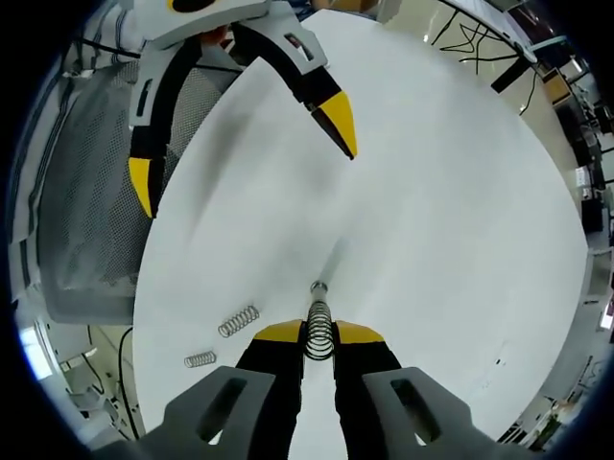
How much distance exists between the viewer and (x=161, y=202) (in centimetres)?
20.3

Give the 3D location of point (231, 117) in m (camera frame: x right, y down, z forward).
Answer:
(-0.103, -0.144, 0.205)

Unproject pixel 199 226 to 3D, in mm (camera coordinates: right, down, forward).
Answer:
(-130, -8, 201)

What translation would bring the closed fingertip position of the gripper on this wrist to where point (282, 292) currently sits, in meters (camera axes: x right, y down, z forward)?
(-0.037, -0.002, 0.072)

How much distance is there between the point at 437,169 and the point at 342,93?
0.158 metres

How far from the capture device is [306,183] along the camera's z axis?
201 millimetres

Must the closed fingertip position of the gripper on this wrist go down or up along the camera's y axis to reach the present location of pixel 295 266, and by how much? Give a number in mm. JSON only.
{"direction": "up", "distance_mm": 29}

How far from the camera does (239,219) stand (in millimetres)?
200

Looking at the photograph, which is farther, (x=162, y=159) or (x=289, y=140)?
(x=289, y=140)

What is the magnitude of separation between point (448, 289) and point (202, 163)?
0.326 metres

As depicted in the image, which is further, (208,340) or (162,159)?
(208,340)

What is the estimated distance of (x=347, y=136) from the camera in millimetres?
127

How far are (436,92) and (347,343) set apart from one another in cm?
33.2

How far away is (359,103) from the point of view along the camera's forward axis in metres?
0.204

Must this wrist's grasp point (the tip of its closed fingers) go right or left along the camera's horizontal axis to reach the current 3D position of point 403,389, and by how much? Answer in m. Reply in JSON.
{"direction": "right", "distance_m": 0.025}

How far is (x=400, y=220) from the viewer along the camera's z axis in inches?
7.83

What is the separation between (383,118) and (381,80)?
0.236 feet

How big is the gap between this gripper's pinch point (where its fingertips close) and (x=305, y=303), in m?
0.073

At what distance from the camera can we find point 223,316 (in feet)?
0.646

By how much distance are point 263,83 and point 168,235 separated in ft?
0.748

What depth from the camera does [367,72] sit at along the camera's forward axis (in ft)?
0.677

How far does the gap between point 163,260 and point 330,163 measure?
0.758 ft

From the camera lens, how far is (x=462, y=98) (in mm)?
205

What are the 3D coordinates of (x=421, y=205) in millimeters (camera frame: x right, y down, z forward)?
(116, -31, 199)
